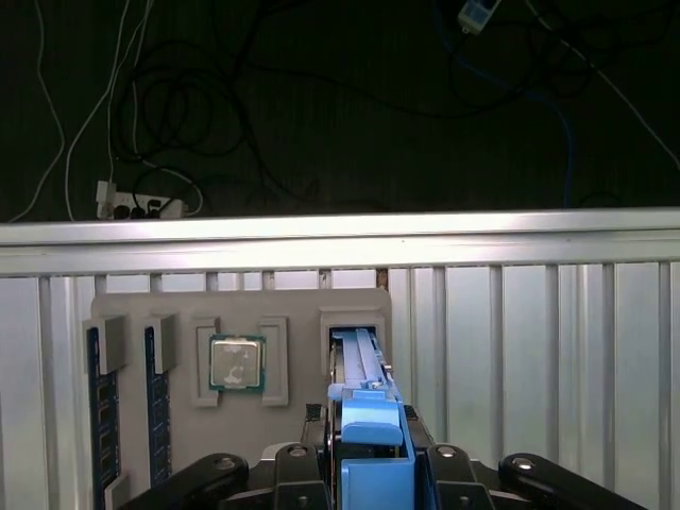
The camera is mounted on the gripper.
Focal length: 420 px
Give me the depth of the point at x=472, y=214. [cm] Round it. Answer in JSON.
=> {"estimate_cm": 29}
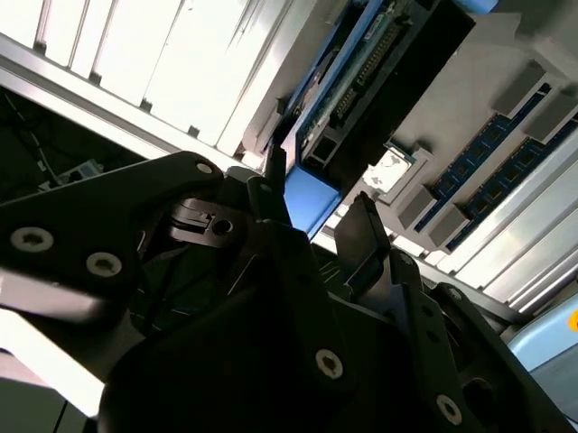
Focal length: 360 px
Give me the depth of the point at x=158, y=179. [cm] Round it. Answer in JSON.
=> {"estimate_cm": 9}
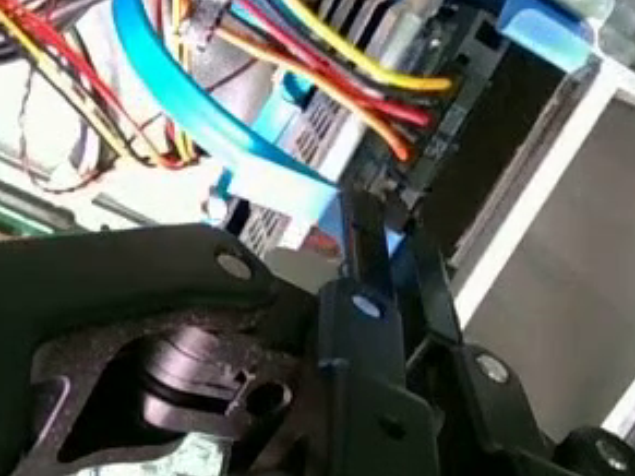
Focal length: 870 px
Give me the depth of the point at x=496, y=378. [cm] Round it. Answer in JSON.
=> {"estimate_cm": 12}
